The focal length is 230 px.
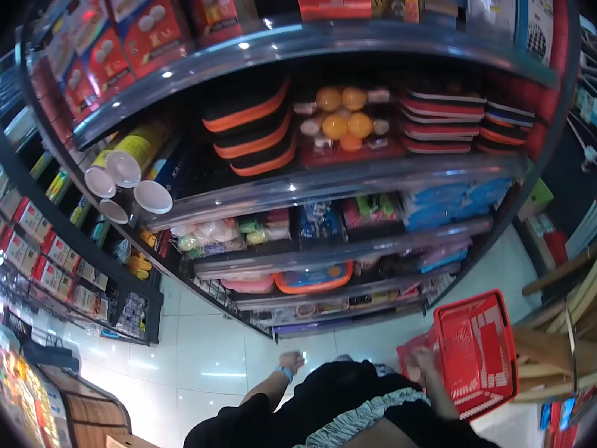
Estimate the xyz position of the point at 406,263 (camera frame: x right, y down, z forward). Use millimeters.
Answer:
(357, 134, 697)

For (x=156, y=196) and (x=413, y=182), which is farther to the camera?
(x=413, y=182)

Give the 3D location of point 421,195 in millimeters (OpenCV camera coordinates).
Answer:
(270, -62, 452)

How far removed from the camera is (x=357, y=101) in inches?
12.19

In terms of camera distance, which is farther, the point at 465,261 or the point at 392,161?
the point at 465,261

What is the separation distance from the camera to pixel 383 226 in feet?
1.787

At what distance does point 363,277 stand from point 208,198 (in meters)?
0.644

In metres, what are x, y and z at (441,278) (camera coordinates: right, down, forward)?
(0.681, 0.263, 0.924)

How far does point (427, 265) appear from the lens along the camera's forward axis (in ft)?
2.348

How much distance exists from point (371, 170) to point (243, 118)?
240 millimetres

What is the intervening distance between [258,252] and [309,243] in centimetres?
14.0

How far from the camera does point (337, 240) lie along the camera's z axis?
57.4cm

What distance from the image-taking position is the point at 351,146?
380 mm

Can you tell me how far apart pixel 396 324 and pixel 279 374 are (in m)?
1.158

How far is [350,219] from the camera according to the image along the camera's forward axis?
58.1cm

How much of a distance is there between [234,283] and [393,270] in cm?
54.5

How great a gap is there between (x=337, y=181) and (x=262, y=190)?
0.130 m

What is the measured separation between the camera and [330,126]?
339 millimetres

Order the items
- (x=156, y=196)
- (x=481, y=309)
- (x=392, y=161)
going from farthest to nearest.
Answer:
(x=481, y=309) > (x=392, y=161) > (x=156, y=196)

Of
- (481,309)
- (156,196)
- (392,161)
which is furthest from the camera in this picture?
(481,309)

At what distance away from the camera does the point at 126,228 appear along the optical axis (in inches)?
15.87

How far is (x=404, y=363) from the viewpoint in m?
1.010

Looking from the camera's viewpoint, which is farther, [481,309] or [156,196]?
[481,309]
